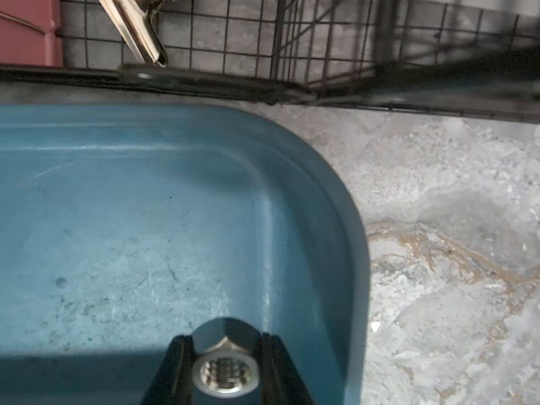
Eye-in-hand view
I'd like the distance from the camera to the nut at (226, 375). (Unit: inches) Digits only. 3.4
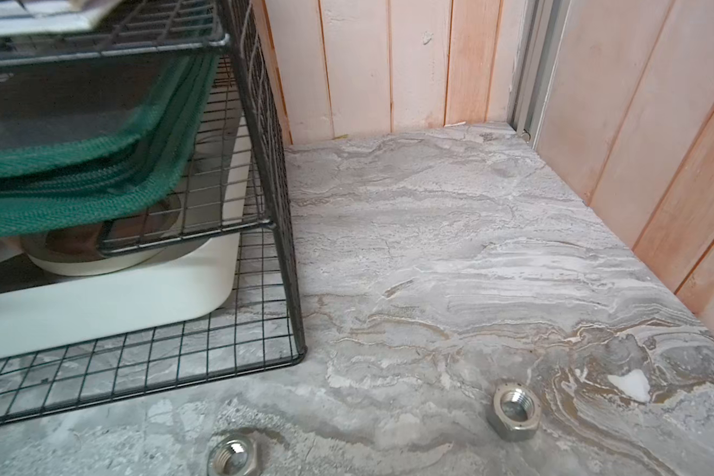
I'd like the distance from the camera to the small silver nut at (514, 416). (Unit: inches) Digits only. 7.5
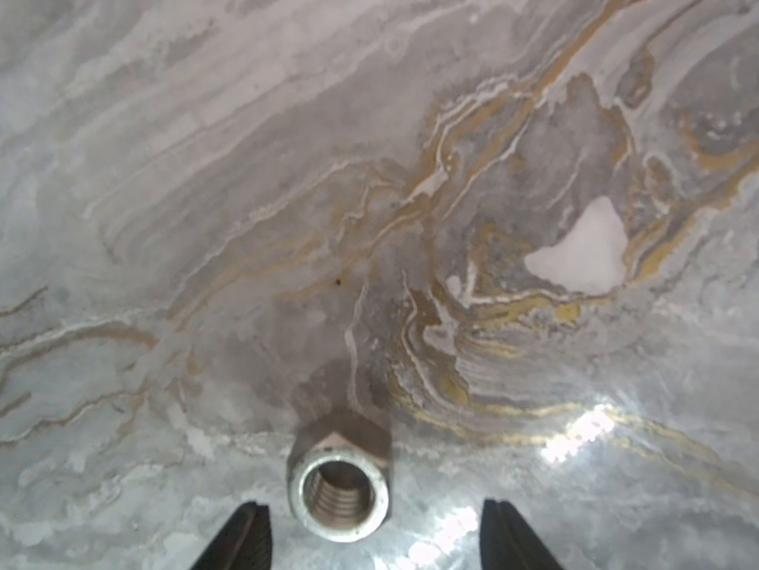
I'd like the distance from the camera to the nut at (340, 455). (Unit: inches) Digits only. 4.0
